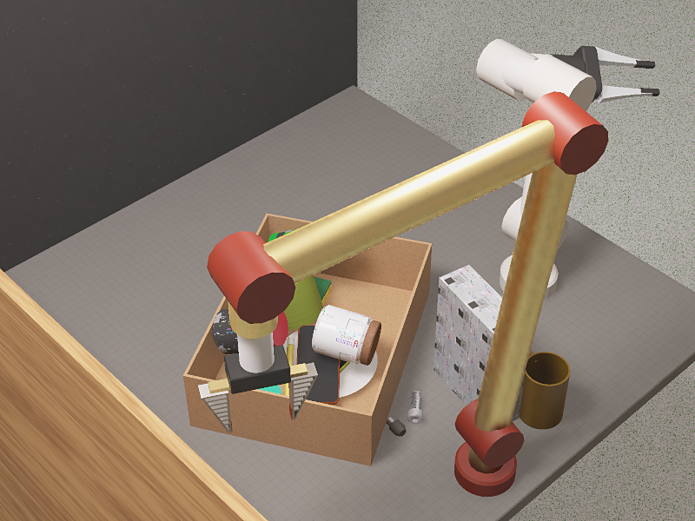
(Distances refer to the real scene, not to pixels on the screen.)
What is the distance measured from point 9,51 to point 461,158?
0.91 metres

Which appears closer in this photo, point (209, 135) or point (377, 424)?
point (377, 424)

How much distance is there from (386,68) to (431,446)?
8.295 ft

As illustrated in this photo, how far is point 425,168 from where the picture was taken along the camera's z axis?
8.002 ft

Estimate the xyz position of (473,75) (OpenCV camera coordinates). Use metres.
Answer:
(0.435, -0.639, 4.215)

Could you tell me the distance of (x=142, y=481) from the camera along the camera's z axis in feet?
5.30

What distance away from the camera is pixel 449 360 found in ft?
6.47

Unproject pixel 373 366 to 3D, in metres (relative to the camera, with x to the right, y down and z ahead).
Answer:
(0.043, 0.175, 2.021)

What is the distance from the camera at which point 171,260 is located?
2.24 m

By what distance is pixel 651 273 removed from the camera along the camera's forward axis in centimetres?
220.7

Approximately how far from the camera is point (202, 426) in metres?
1.94

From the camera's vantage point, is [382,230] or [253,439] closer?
[382,230]

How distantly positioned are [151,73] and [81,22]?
0.20m

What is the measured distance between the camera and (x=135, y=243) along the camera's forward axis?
227.6 centimetres

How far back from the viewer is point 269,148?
98.04 inches

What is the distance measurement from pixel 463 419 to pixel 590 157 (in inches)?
20.00

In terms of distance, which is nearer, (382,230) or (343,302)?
(382,230)
